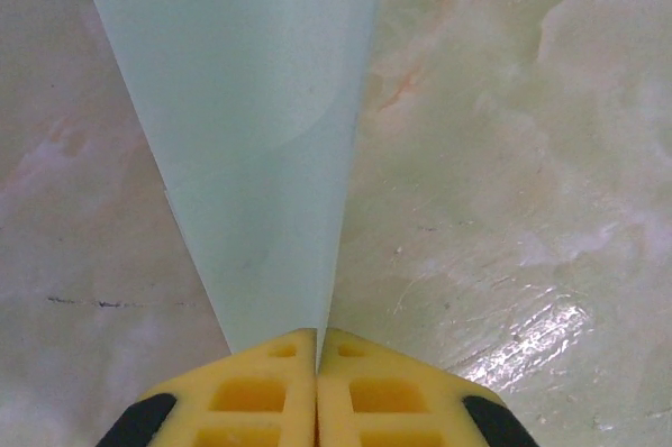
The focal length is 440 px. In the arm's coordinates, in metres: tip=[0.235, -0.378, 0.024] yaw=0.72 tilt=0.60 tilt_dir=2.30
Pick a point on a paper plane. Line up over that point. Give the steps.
Paper plane: pixel (251, 119)
Going straight down, the gripper lands at: (317, 316)
Error right in the picture ≈ -0.017 m
Error up in the picture ≈ 0.046 m
Picture right, in the arm's axes = (cos(yaw), sin(yaw)) = (cos(0.72), sin(0.72)) = (0.752, 0.659)
Picture up, in the arm's axes = (-sin(yaw), cos(yaw)) = (-0.659, 0.752)
Move = error right * picture right + error up * picture up = -0.017 * (0.752, 0.659) + 0.046 * (-0.659, 0.752) = (-0.043, 0.023) m
New position = tip + move = (0.235, -0.378) + (-0.043, 0.023) = (0.192, -0.355) m
Distance to move = sqrt((-0.043)^2 + 0.023^2) = 0.049 m
Lined up before moving (within 0.02 m)? 0.049 >= 0.02, so no
